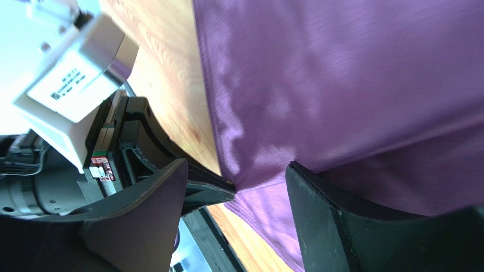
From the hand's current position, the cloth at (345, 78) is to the right.
